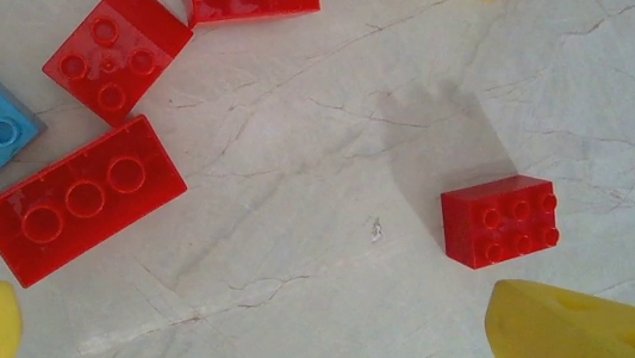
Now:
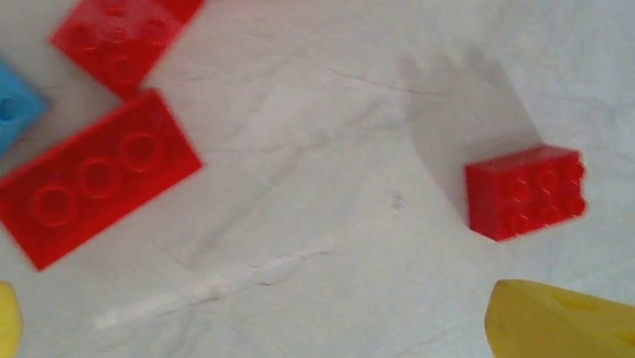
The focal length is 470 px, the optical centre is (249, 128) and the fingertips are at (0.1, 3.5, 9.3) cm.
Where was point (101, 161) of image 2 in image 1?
[89, 182]
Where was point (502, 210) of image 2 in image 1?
[477, 238]
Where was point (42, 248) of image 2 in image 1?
[29, 265]
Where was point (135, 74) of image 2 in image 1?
[123, 101]
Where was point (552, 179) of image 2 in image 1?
[525, 209]
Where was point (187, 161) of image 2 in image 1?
[171, 184]
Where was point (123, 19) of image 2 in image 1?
[113, 50]
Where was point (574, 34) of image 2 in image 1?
[546, 70]
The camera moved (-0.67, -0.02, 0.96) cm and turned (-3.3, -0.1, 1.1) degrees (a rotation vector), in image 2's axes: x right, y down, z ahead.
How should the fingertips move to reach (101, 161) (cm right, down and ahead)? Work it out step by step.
Same point in image 1: (89, 182)
Lens distortion: small
With the camera's turn undone = (89, 182) rotated by (3.3, 0.1, -1.1) degrees = (92, 158)
Disparity in x = 92 - 101 = -9 px, too small to triangulate
Depth ≈ 15.0 cm
Right of the camera = (x - centre x) * depth / focal length = (101 - 249) * 15.0 / 470 = -4.7 cm
Down from the camera = (y - centre y) * depth / focal length = (161 - 128) * 15.0 / 470 = 1.1 cm
Offset = (right, down, depth) - fingertips = (-4.7, 1.1, 15.0) - (0.1, 3.5, 9.3) = (-4.8, -2.4, 5.7) cm
Between the fingers? no
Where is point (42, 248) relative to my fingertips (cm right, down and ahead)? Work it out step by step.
Same point in image 1: (29, 265)
Lens distortion: small
With the camera's turn undone = (29, 265) rotated by (3.3, 0.1, -1.1) degrees = (36, 240)
Disparity in y = 240 - 248 = -8 px, too small to triangulate
Depth ≈ 14.8 cm
Right of the camera = (x - centre x) * depth / focal length = (42 - 249) * 14.8 / 470 = -6.5 cm
Down from the camera = (y - centre y) * depth / focal length = (248 - 128) * 14.8 / 470 = 3.8 cm
Offset = (right, down, depth) - fingertips = (-6.5, 3.8, 14.8) - (0.1, 3.5, 9.3) = (-6.6, 0.3, 5.5) cm
Between the fingers? no
